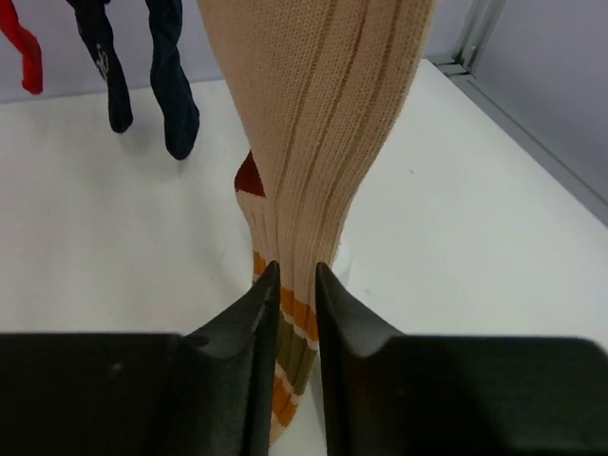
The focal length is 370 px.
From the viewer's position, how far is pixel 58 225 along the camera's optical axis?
28.4 centimetres

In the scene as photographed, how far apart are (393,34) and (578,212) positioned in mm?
345

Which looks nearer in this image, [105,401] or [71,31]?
[105,401]

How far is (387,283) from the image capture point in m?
0.273

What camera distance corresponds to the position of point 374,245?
294 mm

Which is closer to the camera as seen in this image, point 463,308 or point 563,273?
point 463,308

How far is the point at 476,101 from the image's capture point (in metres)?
0.483

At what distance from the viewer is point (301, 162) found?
121 mm

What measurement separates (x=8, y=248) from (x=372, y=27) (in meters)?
0.301

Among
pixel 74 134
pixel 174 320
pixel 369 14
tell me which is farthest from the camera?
pixel 74 134

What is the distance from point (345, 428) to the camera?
0.214 ft

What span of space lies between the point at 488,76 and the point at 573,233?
1.026 feet

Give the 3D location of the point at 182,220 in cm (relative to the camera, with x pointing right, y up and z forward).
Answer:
(-9.7, 0.7, 29.6)

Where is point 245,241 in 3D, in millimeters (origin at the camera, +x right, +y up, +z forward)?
(-46, -9, 287)

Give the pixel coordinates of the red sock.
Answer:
[23, 52]

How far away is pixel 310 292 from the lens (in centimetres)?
15.1

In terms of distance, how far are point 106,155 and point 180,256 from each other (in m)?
0.139

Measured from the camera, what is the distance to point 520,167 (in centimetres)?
37.2

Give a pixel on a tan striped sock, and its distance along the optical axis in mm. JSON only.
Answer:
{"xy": [323, 124], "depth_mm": 106}
